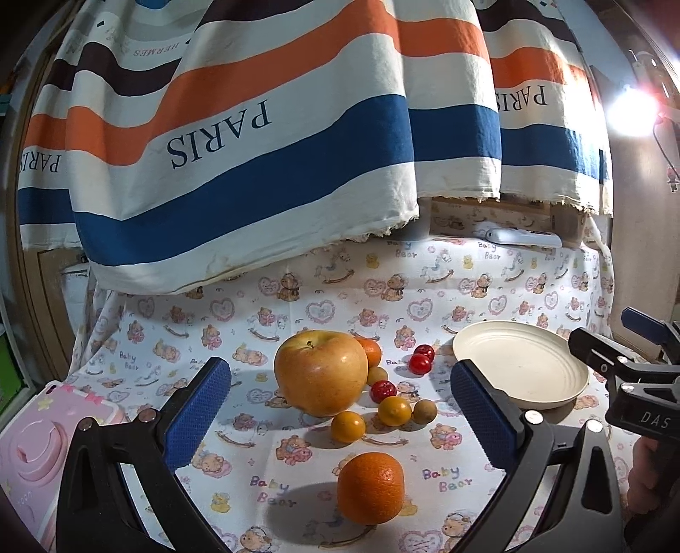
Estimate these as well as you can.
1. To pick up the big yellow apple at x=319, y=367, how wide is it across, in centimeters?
I'd say 7.9 centimeters.
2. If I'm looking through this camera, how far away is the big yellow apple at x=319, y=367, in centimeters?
19.4 centimeters.
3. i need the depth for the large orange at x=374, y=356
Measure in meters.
I'd say 0.278 meters.
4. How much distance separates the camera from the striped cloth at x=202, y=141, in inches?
8.8 inches or so.
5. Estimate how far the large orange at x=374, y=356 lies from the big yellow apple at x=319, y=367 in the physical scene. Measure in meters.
approx 0.101 meters
